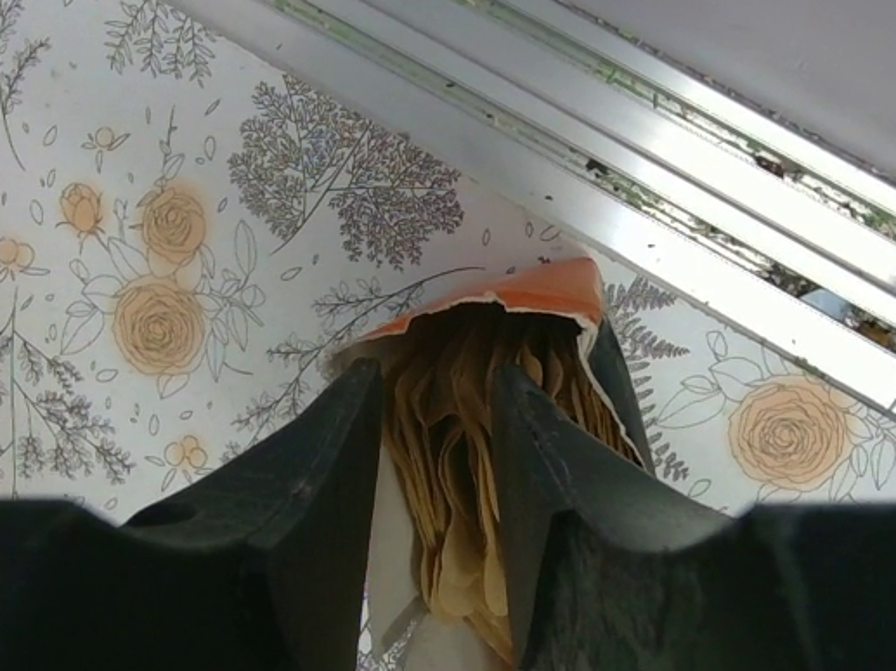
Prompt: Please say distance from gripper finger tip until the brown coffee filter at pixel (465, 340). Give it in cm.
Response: Approx. 2.1 centimetres.

